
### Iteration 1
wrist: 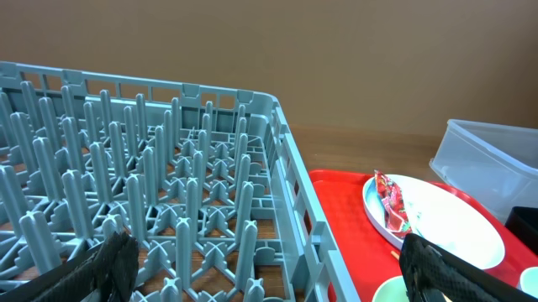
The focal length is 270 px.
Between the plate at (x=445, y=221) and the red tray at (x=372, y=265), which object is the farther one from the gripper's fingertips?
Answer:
The plate.

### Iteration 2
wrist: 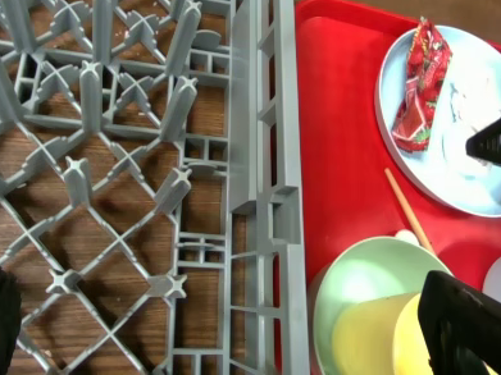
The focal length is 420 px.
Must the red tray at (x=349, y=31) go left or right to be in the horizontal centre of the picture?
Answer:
Left.
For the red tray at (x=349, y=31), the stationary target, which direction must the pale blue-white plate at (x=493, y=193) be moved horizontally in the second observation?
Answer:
Left.
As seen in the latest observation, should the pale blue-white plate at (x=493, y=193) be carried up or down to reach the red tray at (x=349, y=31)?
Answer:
Up.
